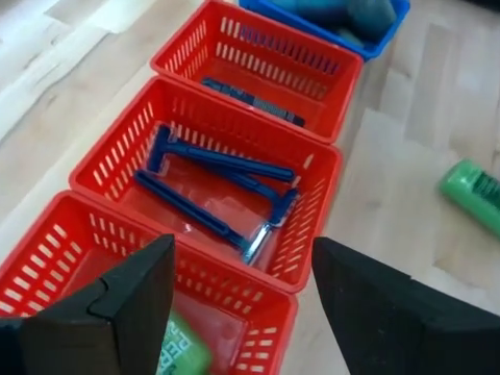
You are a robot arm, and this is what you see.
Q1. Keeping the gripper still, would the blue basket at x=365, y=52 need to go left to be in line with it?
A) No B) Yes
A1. B)

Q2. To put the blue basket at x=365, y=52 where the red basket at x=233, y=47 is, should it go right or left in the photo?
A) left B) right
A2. A)

